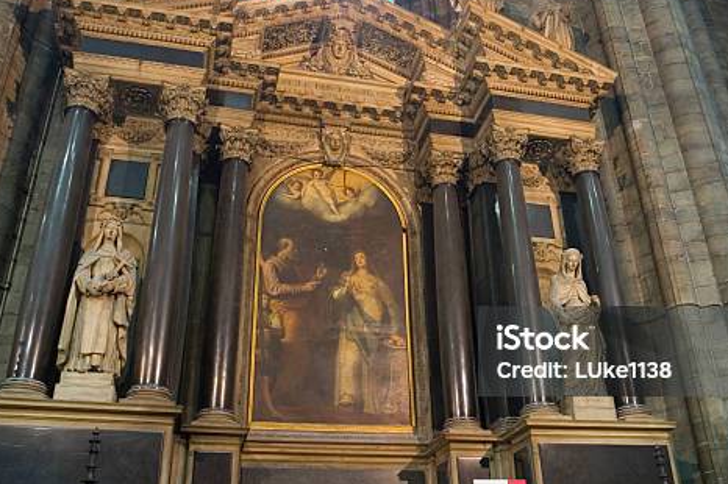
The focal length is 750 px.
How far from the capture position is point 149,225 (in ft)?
33.4

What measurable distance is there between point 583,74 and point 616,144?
1438 mm

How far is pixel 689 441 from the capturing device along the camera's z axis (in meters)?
9.79

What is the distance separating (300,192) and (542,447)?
16.9 ft

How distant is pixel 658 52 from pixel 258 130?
6.90 m

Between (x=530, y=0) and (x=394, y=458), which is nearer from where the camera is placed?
(x=394, y=458)

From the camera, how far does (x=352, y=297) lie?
34.8ft

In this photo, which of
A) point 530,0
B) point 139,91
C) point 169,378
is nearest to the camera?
point 169,378

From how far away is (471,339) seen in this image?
10181 mm

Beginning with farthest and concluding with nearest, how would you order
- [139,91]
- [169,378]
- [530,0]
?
[530,0] > [139,91] > [169,378]

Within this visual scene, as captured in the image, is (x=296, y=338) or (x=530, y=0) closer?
(x=296, y=338)

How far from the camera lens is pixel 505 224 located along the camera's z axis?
10442mm

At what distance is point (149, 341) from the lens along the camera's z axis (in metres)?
8.68

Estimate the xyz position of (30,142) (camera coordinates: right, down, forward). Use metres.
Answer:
(-4.54, -1.35, 10.44)

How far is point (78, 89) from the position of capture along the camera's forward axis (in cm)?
988

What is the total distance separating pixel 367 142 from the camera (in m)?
11.9

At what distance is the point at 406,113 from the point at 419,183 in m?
1.15

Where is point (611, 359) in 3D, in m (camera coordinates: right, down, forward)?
(3.27, 1.56, 9.79)

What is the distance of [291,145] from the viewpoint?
11.6 m

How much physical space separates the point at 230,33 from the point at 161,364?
15.6ft

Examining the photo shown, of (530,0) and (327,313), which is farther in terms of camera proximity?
(530,0)

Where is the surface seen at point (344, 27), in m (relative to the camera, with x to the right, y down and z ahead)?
(-0.31, -3.45, 12.10)

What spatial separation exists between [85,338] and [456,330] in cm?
466
